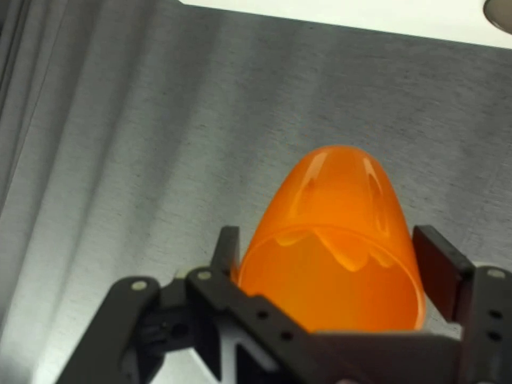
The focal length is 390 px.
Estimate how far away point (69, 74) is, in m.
1.542
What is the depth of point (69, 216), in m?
1.559
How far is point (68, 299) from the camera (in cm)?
157.4
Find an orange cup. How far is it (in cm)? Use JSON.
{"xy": [335, 192], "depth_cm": 15.4}
